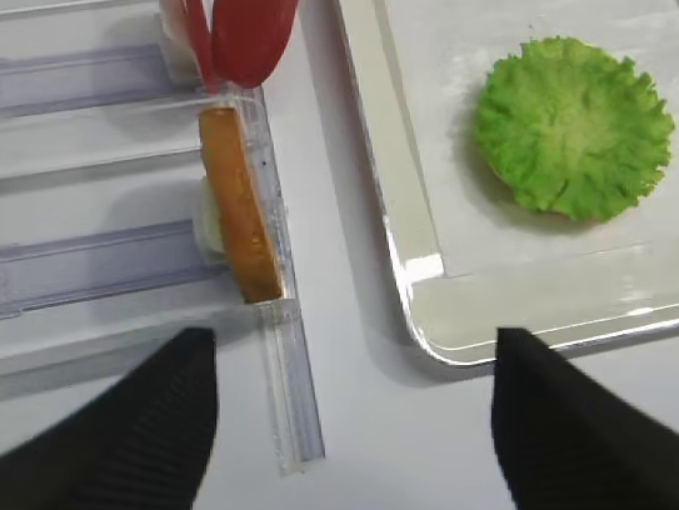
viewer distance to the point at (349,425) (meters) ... 0.33
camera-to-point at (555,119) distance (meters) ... 0.36
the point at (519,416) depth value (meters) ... 0.10
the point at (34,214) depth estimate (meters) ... 0.35
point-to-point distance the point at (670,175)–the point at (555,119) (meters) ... 0.08
